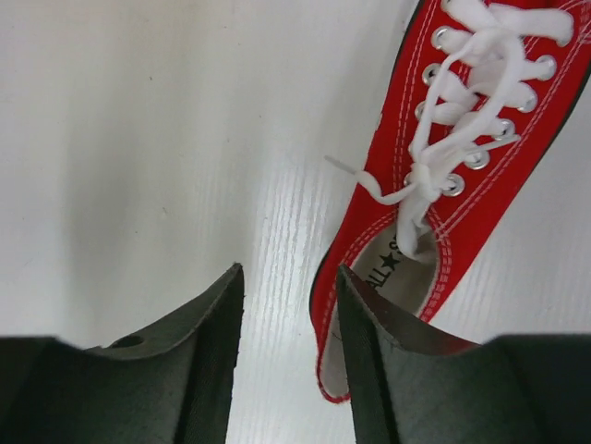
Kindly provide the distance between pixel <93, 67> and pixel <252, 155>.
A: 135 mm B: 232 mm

A

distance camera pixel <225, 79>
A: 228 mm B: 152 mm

A

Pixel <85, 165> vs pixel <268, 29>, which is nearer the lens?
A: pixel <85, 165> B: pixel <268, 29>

B

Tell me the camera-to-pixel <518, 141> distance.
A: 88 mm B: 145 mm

B

